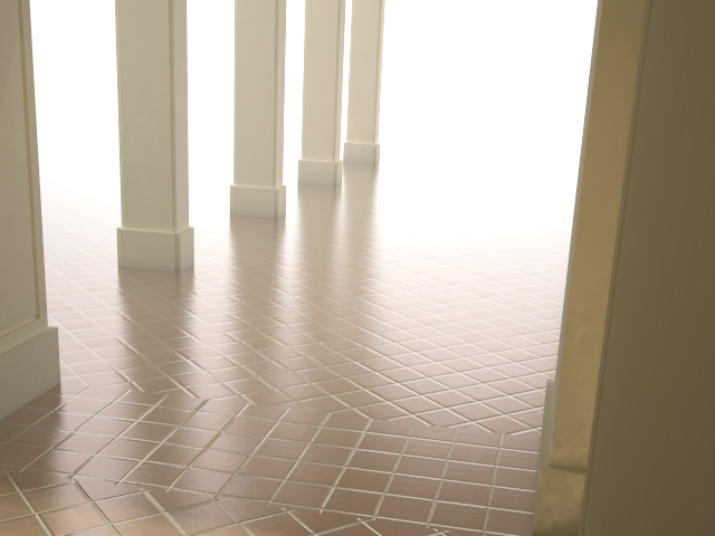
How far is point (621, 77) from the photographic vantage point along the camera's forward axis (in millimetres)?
4568

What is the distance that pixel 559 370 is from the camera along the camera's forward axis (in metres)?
5.30

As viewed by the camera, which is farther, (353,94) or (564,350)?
(353,94)

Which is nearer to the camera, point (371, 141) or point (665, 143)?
point (665, 143)

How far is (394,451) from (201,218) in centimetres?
865

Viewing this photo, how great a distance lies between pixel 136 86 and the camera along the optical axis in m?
10.5

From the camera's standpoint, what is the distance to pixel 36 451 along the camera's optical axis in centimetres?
591

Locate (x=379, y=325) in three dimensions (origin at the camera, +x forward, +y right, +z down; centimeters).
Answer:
(905, 20, 54)

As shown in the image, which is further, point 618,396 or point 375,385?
point 375,385

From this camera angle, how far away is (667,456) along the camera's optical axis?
736mm

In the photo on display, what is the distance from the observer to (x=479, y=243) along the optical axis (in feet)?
43.4

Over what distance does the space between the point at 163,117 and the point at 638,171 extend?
31.6 ft

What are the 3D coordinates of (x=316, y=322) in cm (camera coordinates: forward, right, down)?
(907, -38, 51)

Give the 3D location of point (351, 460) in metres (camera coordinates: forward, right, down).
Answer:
(5.99, -0.04, 1.20)

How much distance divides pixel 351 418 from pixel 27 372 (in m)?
2.26

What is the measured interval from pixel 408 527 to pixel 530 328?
431cm

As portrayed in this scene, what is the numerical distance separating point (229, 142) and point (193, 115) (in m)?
8.92

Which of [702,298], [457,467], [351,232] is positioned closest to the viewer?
[702,298]

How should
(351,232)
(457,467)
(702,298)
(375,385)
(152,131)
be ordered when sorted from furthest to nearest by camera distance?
(351,232), (152,131), (375,385), (457,467), (702,298)

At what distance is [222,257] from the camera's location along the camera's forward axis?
460 inches

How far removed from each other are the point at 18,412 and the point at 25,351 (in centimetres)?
42

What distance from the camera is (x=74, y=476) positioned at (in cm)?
559

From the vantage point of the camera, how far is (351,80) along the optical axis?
21632mm
